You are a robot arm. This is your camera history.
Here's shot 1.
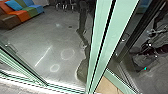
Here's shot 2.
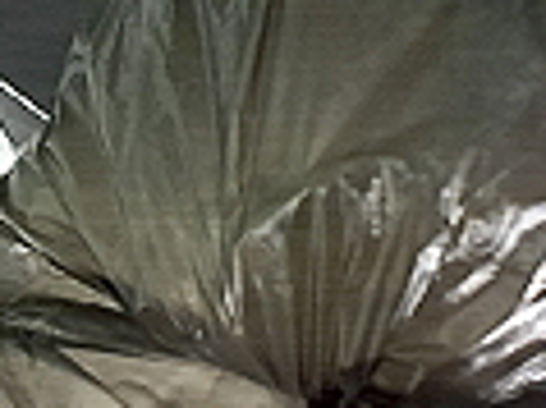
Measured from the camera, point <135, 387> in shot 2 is 146 millimetres away.
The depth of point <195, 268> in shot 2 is 134 millimetres.
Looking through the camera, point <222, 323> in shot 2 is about 134 millimetres away.
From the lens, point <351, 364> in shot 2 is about 133 millimetres away.
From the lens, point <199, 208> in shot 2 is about 134 millimetres away.
